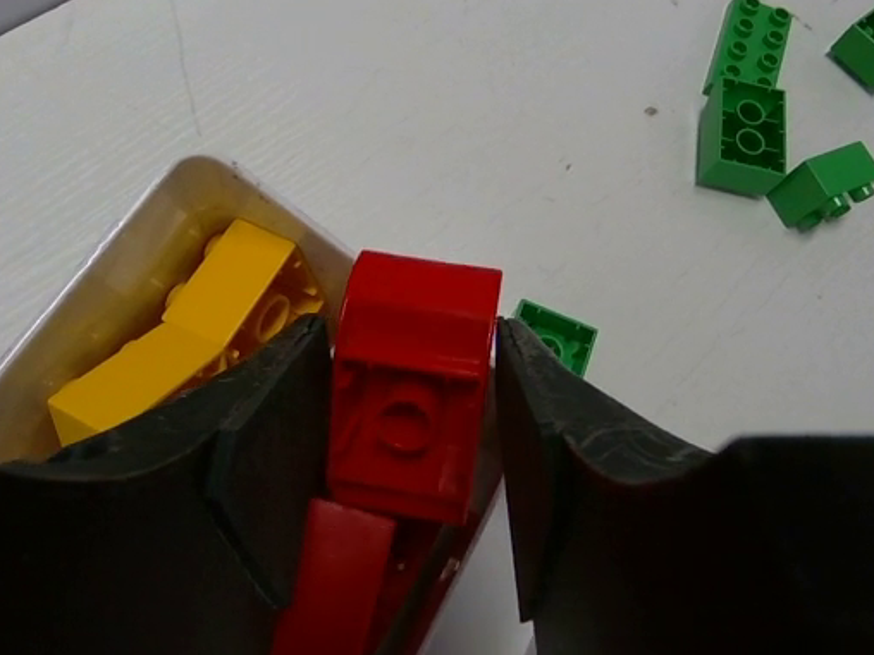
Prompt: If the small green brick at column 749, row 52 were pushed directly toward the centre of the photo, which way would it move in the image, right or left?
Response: Left

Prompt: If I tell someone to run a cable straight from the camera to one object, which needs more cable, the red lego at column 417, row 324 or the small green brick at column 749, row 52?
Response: The small green brick

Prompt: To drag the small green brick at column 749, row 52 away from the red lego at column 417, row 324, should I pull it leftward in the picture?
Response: No

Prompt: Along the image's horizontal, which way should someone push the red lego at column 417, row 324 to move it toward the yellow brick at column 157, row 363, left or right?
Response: Left

